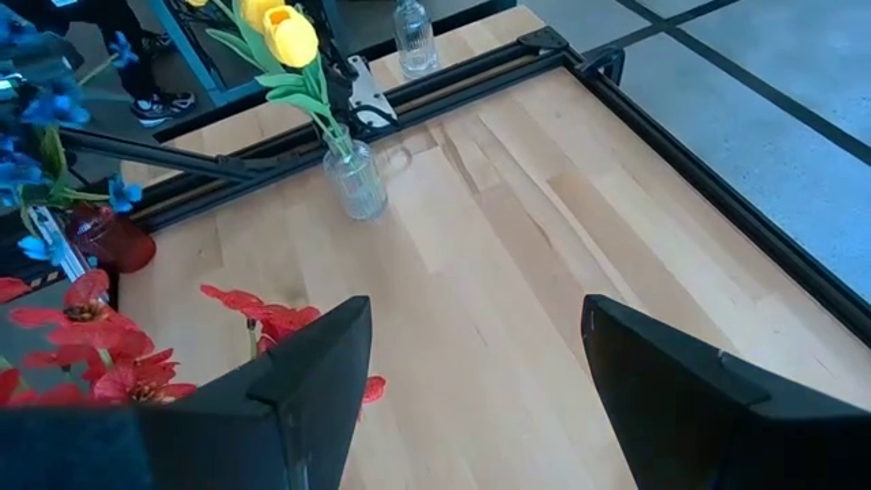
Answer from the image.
Input: Should you shift left or right to be lined up with the yellow bloom located at (x=291, y=36)?
Output: Left
Input: how far in front of the tool tip is the yellow bloom located at (x=291, y=36), along the approach
Output: 23.5 centimetres
Input: In the gripper's frame of reference, is the yellow bloom located at (x=291, y=36) up or down from the jaws' axis, and how much?
Output: 8.1 centimetres up
